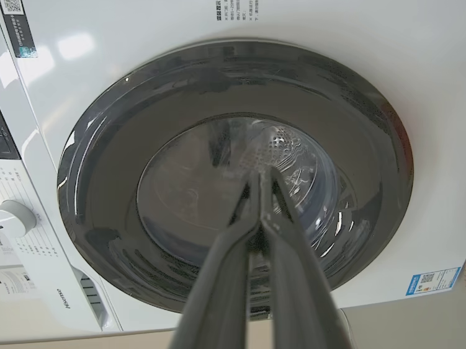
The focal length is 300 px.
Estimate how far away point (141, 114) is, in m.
0.360
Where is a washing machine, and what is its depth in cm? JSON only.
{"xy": [124, 87], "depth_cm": 34.8}
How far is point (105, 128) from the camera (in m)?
0.362
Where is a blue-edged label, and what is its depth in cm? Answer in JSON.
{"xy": [433, 281], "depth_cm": 62.6}
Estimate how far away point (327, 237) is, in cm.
50.8
